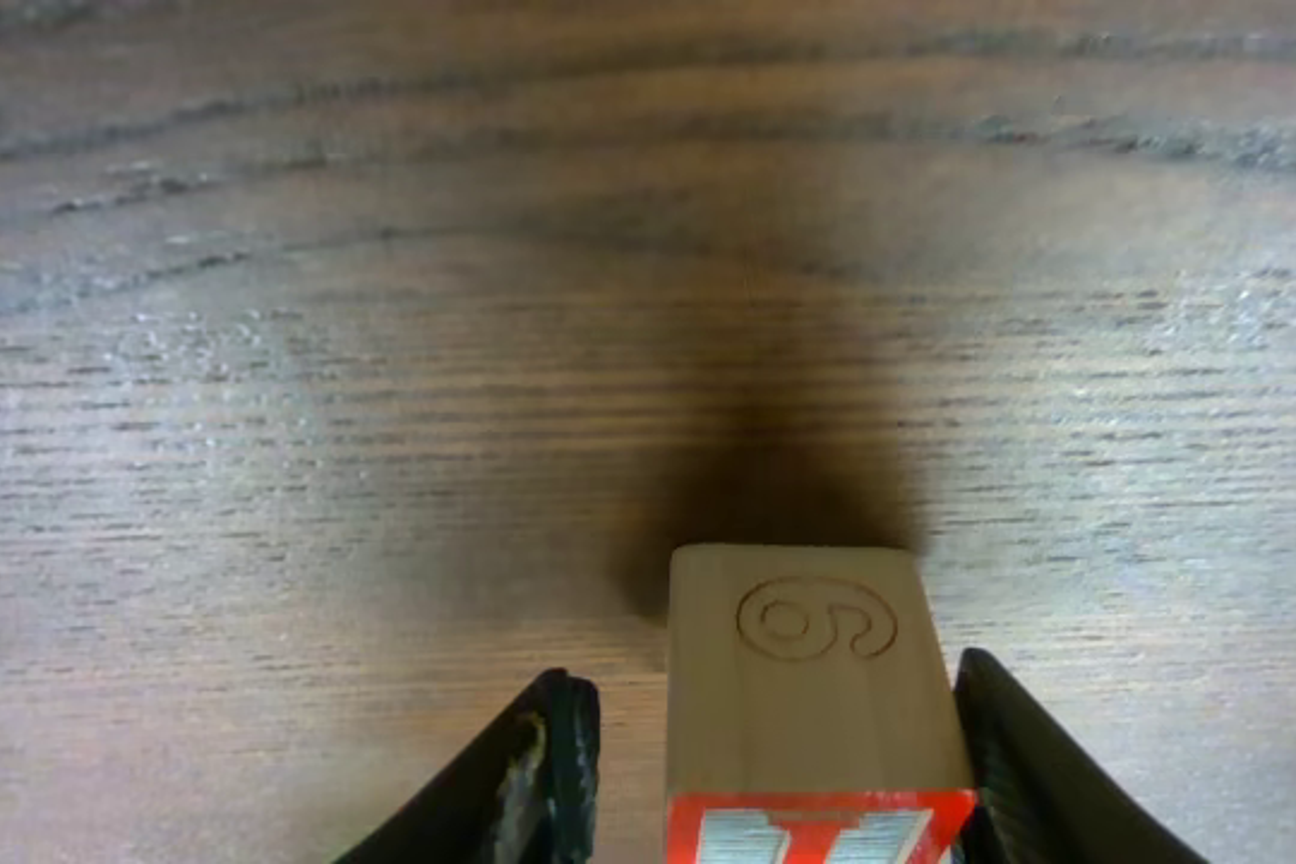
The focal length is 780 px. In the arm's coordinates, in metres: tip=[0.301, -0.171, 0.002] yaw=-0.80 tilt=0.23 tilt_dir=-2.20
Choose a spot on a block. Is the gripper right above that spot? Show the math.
Block: at (817, 769)
Spot straight below the gripper: (735, 625)
Gap right in the picture: about 0.007 m
Gap up in the picture: about 0.017 m, ignoring height (the point only appears below the landing spot because of the viewpoint)
Picture right, in the arm's axes = (cos(yaw), sin(yaw)) = (cos(-0.80), sin(-0.80)) = (0.697, -0.717)
Picture up, in the arm's axes = (-sin(yaw), cos(yaw)) = (0.717, 0.697)
Move = gap right * picture right + gap up * picture up = 0.007 * (0.697, -0.717) + 0.017 * (0.717, 0.697) = (0.017, 0.007) m
Goal = tip + move = (0.301, -0.171) + (0.017, 0.007) = (0.318, -0.164) m
Distance to move = sqrt(0.017^2 + 0.007^2) = 0.018 m
Lined up (within 0.02 m)? 0.018 < 0.02, so yes
